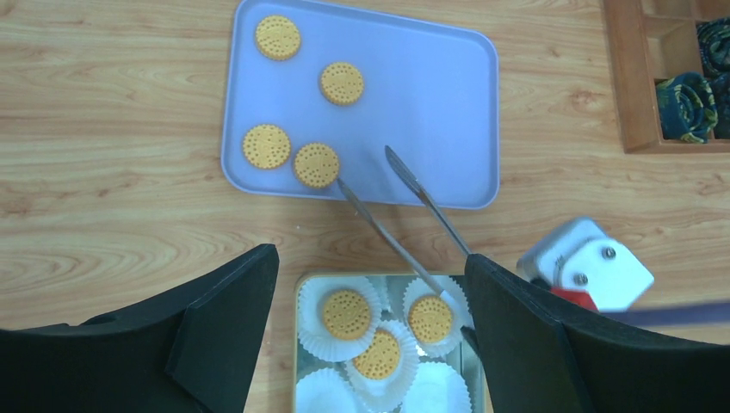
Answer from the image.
What's nearer the camera in this picture, the surface at (214,272) or the lilac tray seen at (431,95)?
Answer: the surface at (214,272)
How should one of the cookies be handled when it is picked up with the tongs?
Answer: It should be gripped gently by its edges so that it does not crumble.
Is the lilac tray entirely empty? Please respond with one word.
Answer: No
Tell me the distance from the viewpoint to the surface at (670,165). Give it in cm.
Answer: 51.4 centimetres
is the camera less than 60 centimetres away from the surface at (435,111)
Answer: yep
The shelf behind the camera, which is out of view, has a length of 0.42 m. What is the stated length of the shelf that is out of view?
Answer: 0.42 m
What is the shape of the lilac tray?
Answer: The tray is a rectangle with rounded corners.
Quick one: depth of the surface at (516,34) in cm?
Answer: 48.2 centimetres
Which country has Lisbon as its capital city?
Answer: Portugal
